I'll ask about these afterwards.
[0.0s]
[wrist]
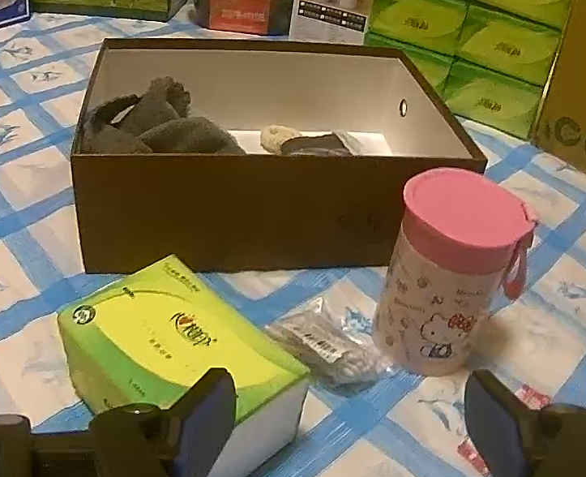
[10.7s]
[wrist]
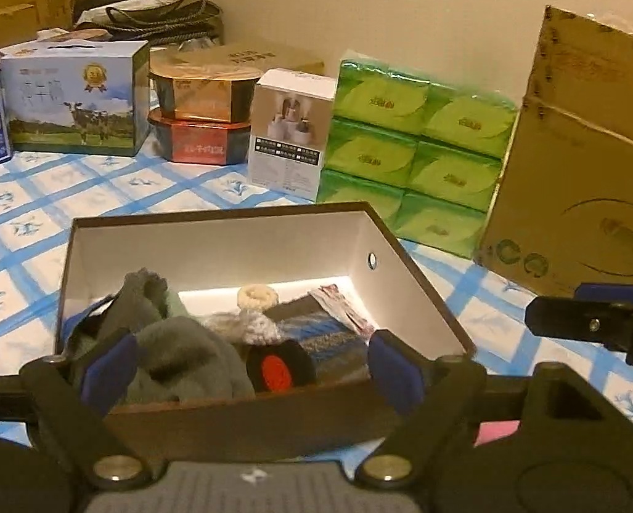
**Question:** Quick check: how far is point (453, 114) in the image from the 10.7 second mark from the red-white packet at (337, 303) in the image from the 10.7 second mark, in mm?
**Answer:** Around 312 millimeters.

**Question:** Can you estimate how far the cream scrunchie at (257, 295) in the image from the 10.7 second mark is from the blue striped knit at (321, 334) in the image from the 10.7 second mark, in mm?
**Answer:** Somewhere around 108 millimeters.

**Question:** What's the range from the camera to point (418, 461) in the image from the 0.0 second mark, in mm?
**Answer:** About 396 millimeters from the camera.

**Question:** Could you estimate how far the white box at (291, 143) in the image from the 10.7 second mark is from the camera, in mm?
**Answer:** Maybe 723 millimeters.

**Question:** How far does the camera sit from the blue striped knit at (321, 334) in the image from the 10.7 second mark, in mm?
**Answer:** Looks like 488 millimeters.

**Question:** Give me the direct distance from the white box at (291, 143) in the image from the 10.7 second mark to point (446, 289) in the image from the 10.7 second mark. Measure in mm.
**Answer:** Estimated: 332 millimeters.

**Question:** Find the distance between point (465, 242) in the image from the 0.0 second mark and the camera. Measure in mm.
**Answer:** Roughly 378 millimeters from the viewpoint.

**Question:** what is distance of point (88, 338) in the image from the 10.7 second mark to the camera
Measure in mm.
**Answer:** Around 351 millimeters.

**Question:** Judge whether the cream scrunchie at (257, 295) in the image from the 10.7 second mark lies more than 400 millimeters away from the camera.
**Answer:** yep

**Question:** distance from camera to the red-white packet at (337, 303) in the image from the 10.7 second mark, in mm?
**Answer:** The camera is 540 millimeters from the red-white packet at (337, 303) in the image from the 10.7 second mark.

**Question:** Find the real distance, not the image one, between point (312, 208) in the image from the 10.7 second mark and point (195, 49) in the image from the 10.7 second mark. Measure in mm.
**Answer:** Approximately 1002 millimeters.

